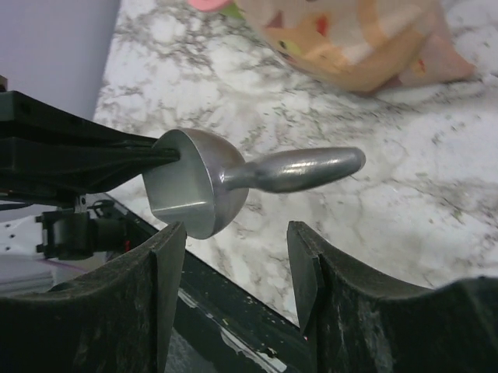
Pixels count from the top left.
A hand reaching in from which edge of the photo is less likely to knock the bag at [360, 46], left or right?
left

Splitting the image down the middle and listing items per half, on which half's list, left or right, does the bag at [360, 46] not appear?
left

